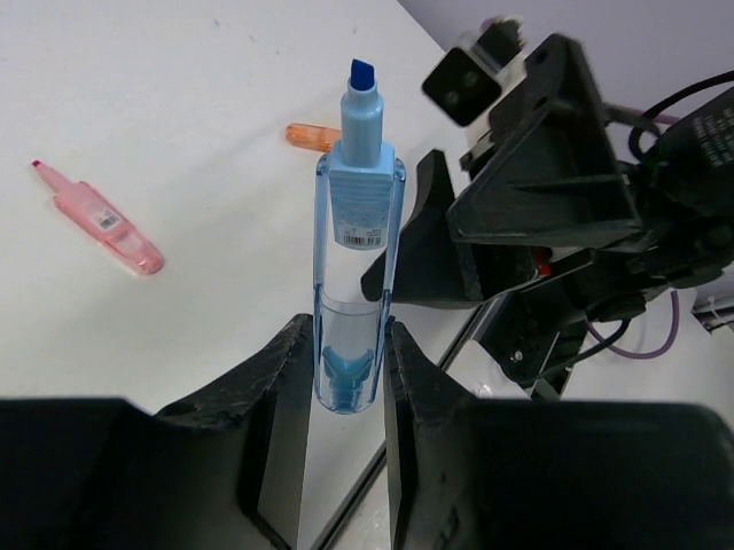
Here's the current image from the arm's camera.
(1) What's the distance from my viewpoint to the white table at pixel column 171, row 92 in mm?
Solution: The range from the camera to the white table at pixel column 171, row 92 is 402 mm.
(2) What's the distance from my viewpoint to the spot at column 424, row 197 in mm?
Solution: The range from the camera to the spot at column 424, row 197 is 263 mm.
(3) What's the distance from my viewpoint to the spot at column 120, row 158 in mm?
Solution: The range from the camera to the spot at column 120, row 158 is 356 mm.
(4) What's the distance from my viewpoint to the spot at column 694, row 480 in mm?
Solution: The range from the camera to the spot at column 694, row 480 is 30 mm.
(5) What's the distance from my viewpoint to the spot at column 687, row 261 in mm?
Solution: The range from the camera to the spot at column 687, row 261 is 290 mm.
